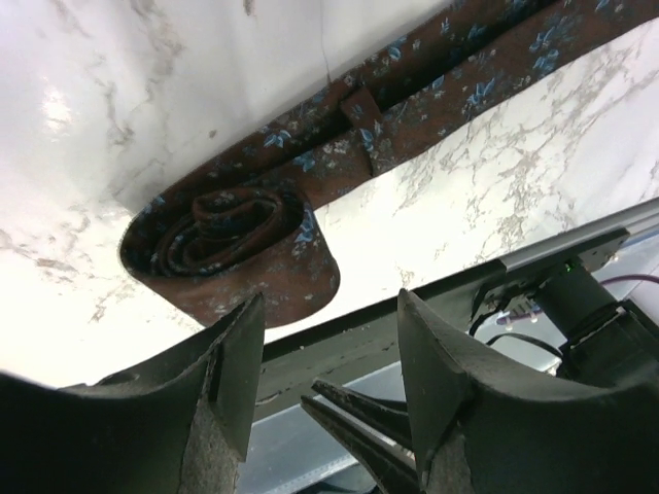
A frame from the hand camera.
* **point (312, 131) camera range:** 17.8 cm
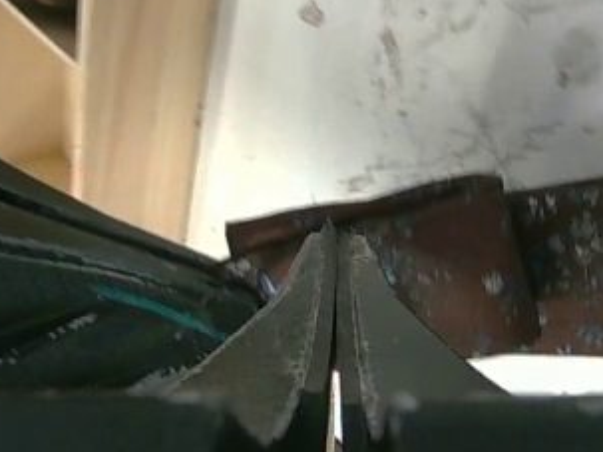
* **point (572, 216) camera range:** 17.2 cm
